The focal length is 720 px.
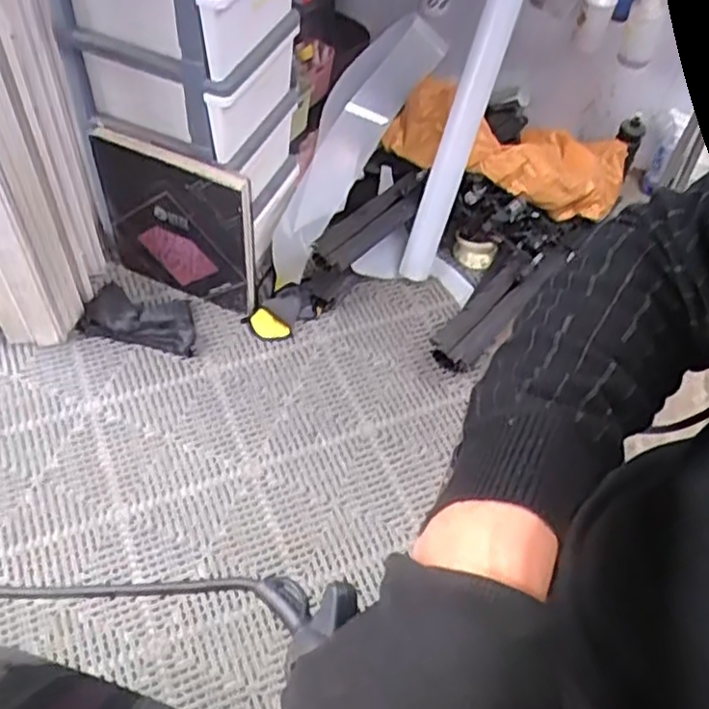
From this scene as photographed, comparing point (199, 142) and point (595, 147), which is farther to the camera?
point (595, 147)

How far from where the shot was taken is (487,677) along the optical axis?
246 mm

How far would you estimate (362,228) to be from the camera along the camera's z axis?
5.523 ft

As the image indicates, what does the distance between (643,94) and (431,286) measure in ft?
2.100

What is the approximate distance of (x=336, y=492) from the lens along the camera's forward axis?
5.095ft

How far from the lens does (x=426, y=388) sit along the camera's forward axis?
167.7 cm

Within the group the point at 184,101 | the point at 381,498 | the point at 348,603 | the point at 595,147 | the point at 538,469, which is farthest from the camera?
the point at 595,147

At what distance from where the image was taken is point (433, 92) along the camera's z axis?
1.564 meters

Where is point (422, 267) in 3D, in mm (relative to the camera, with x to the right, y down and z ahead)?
(165, -212, 1750)

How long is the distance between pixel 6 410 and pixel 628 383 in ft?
5.148

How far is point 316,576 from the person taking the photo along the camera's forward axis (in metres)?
1.467

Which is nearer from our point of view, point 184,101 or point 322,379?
point 184,101

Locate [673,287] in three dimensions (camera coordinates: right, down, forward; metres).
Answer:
(0.160, -0.033, 0.360)

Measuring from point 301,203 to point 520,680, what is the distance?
156.0 centimetres

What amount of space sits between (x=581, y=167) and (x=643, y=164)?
0.244 m

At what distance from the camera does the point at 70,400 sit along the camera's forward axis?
165.5cm

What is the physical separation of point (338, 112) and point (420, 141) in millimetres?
201

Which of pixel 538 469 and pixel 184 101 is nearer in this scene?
pixel 538 469

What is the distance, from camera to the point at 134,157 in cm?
156.6

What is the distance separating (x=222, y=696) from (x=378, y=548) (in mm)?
411

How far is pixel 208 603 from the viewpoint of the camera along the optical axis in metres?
1.393

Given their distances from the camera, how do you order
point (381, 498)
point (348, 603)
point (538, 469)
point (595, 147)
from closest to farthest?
point (538, 469) → point (348, 603) → point (381, 498) → point (595, 147)

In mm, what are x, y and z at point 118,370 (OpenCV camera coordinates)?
(-567, 38, 1727)
